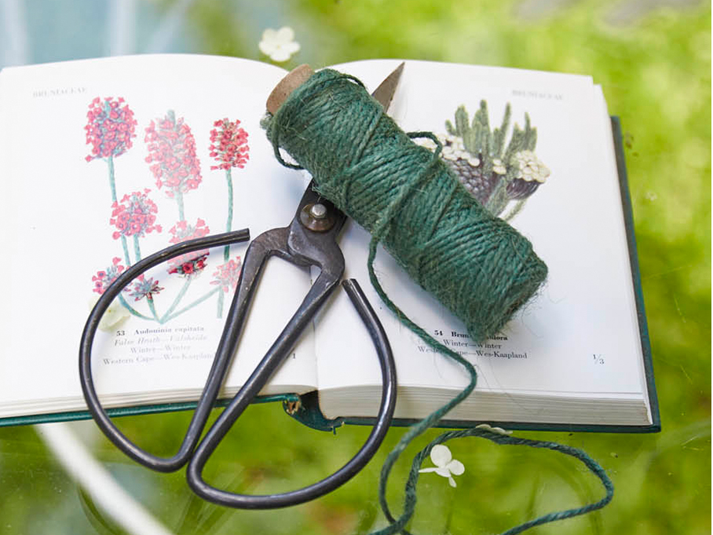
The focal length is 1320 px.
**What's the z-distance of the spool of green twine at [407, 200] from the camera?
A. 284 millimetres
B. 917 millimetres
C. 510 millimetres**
C. 510 millimetres

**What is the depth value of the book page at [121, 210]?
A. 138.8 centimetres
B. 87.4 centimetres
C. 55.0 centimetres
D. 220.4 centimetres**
C. 55.0 centimetres

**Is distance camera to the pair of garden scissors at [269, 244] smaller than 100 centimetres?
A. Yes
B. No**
A. Yes

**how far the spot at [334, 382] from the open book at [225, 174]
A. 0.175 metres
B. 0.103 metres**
B. 0.103 metres

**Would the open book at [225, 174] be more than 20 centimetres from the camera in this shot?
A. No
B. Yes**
B. Yes

